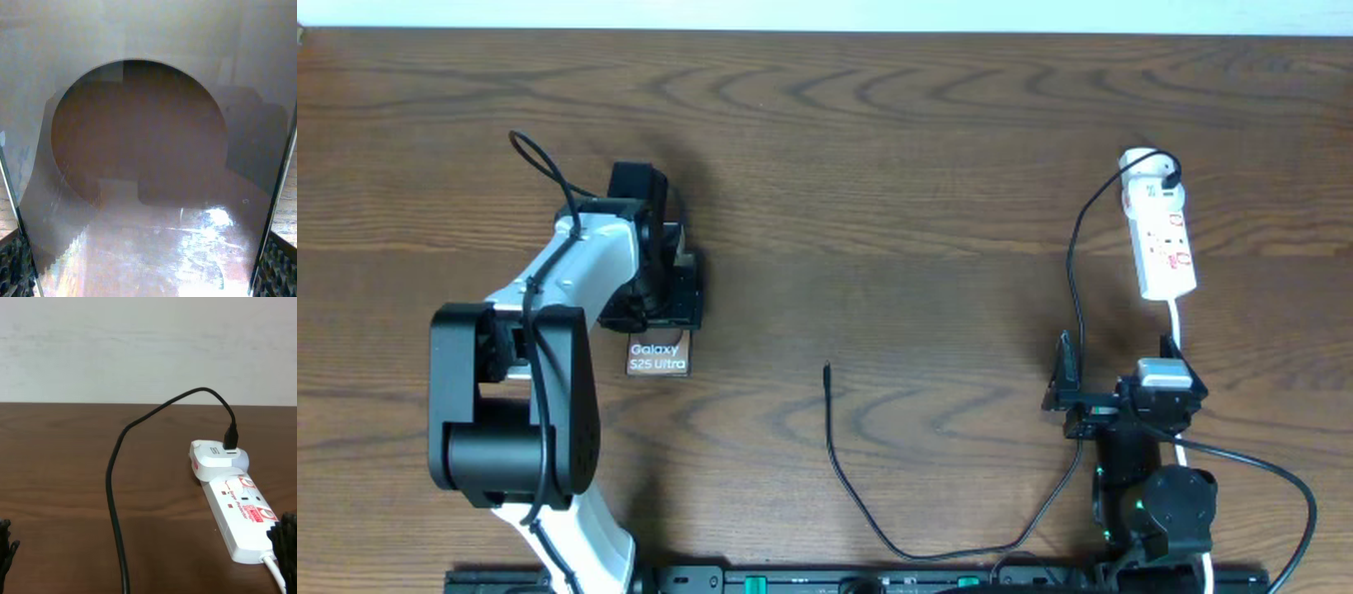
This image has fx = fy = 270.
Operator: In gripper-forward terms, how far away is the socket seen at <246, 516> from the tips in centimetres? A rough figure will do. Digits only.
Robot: 17
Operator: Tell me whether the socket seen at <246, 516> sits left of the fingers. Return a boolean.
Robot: false
